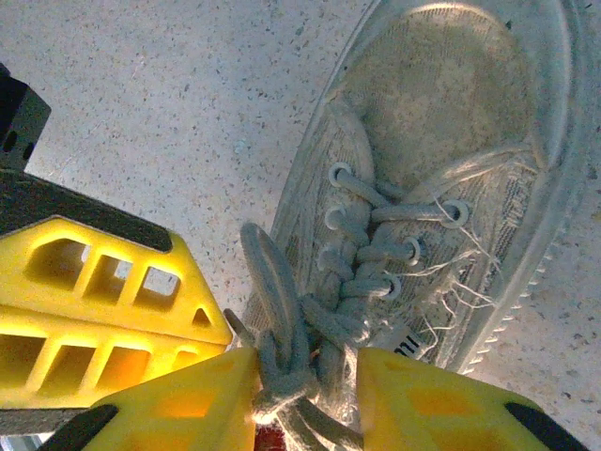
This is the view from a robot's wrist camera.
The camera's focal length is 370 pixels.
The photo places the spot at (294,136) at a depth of 20 cm.
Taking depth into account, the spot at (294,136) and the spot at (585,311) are 15 cm apart.
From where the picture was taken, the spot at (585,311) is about 13 cm away.
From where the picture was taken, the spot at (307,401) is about 9 cm away.
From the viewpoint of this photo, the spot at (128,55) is 27 cm away.
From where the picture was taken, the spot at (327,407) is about 10 cm away.
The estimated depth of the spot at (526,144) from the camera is 10 cm.
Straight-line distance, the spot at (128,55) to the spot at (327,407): 29 cm.
